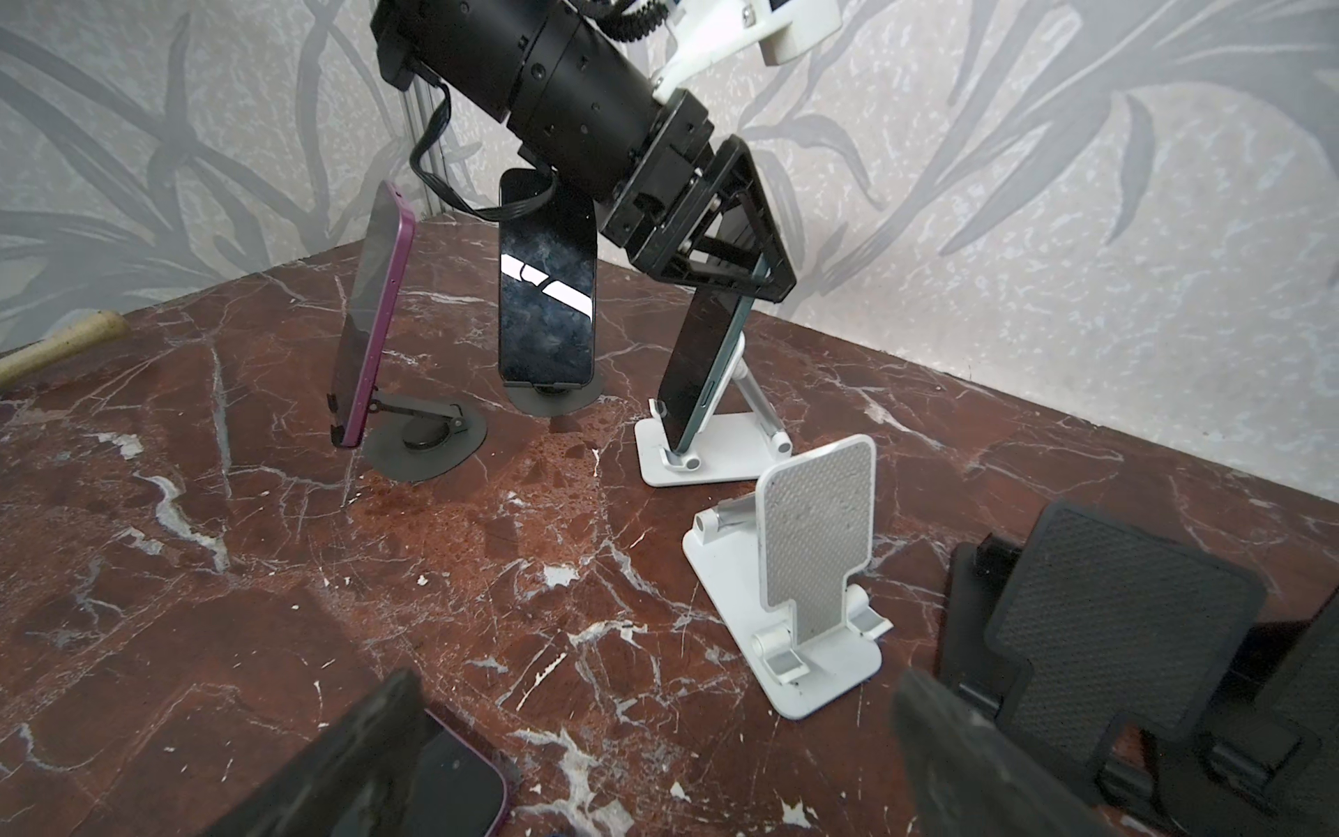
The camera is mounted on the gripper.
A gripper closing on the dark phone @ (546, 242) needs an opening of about 0.070 m.
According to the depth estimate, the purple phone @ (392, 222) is 0.257 m from the camera.
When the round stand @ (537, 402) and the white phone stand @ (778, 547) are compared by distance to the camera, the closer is the white phone stand.
